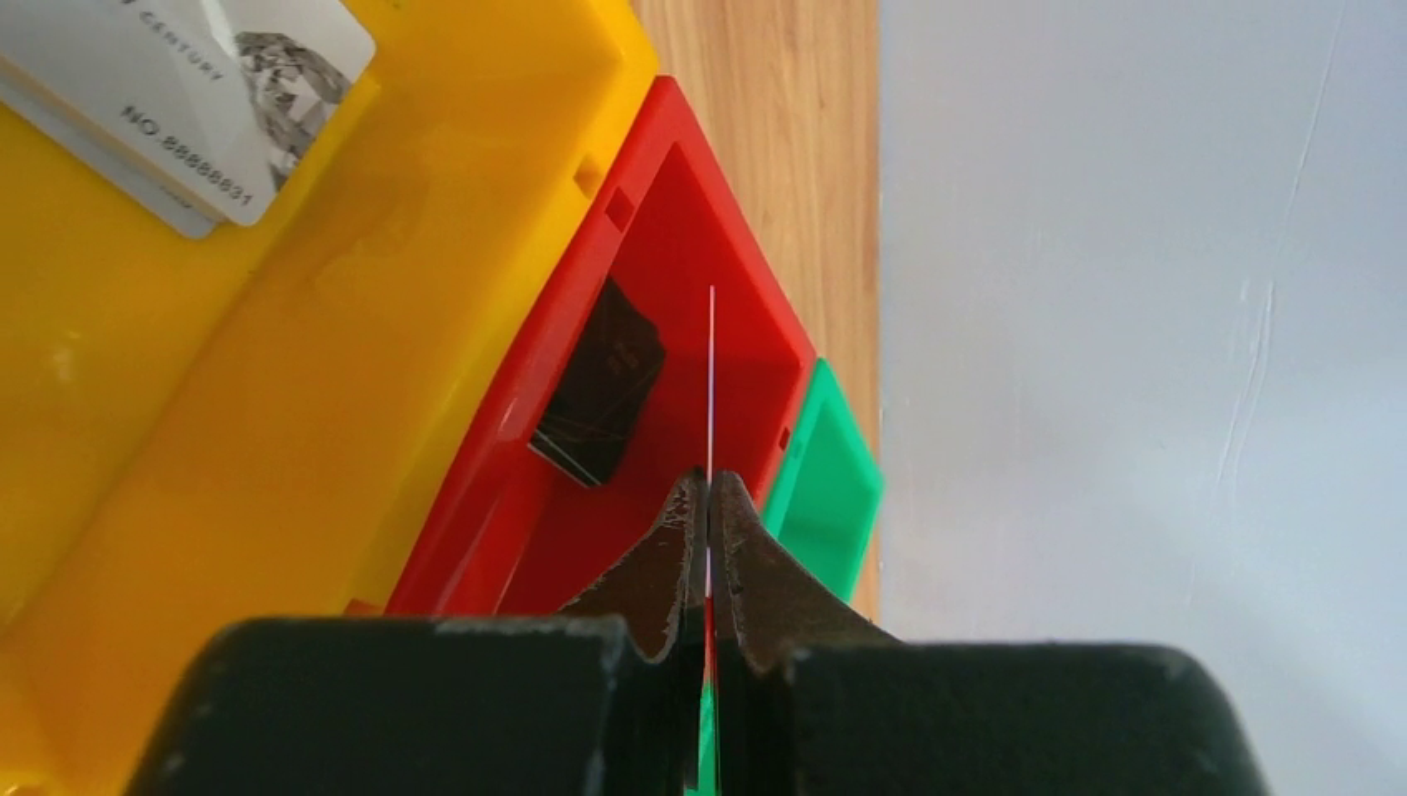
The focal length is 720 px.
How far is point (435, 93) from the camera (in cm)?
16.6
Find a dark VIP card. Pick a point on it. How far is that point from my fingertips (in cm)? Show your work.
Where the fingertips would meet: pixel (709, 489), depth ≈ 14.9 cm
Dark VIP card: pixel (583, 431), depth ≈ 22.2 cm
Ahead = object depth - fingertip depth = 22.2 - 14.9 = 7.3 cm
Right of the fingertips ≈ -4.0 cm
Down from the fingertips ≈ -0.9 cm
Distance = √(ahead² + right² + down²) = √(7.3² + (-4.0)² + (-0.9)²) = 8.4 cm
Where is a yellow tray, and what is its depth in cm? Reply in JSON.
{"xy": [246, 372], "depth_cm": 14.3}
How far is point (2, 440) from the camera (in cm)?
12.7
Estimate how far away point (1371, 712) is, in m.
0.489
